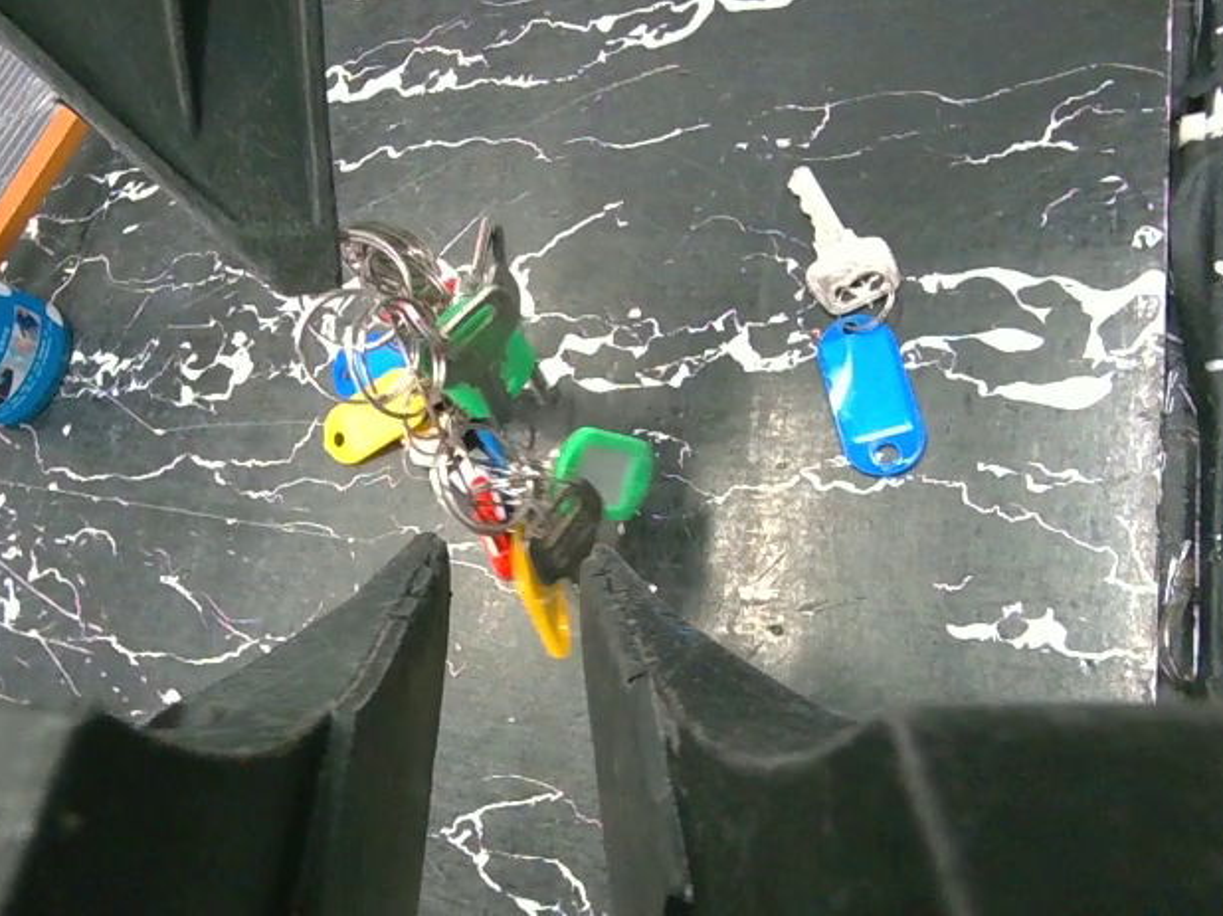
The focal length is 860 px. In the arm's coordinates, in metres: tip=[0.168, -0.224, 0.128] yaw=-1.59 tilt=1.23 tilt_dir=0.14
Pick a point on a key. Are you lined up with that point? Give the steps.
Key: at (566, 519)
Where the gripper would land if it went straight down: (677, 624)
Offset right in the image ≈ -0.003 m
Offset up in the image ≈ 0.015 m
Image right, in the arm's axes = (cos(yaw), sin(yaw)) = (cos(-1.59), sin(-1.59)) = (-0.019, -1.000)
Image up, in the arm's axes = (-sin(yaw), cos(yaw)) = (1.000, -0.019)
Move = offset right × image right + offset up × image up = -0.003 × (-0.019, -1.000) + 0.015 × (1.000, -0.019) = (0.015, 0.003) m
New position = tip + move = (0.168, -0.224) + (0.015, 0.003) = (0.183, -0.221) m
Length of the move = √(0.015² + 0.003²) = 0.015 m
Lined up (within 0.02 m)? 0.015 < 0.02, so yes
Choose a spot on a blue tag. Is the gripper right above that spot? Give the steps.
Blue tag: at (863, 372)
Where the gripper would land if it went straight down: (677, 624)
Offset right in the image ≈ 0.060 m
Offset up in the image ≈ 0.067 m
Image right, in the arm's axes = (cos(yaw), sin(yaw)) = (cos(-1.59), sin(-1.59)) = (-0.019, -1.000)
Image up, in the arm's axes = (-sin(yaw), cos(yaw)) = (1.000, -0.019)
Move = offset right × image right + offset up × image up = 0.060 × (-0.019, -1.000) + 0.067 × (1.000, -0.019) = (0.066, -0.061) m
New position = tip + move = (0.168, -0.224) + (0.066, -0.061) = (0.234, -0.285) m
Length of the move = √(0.066² + (-0.061)²) = 0.090 m
Lined up (within 0.02 m)? 0.090 ≥ 0.02, so no
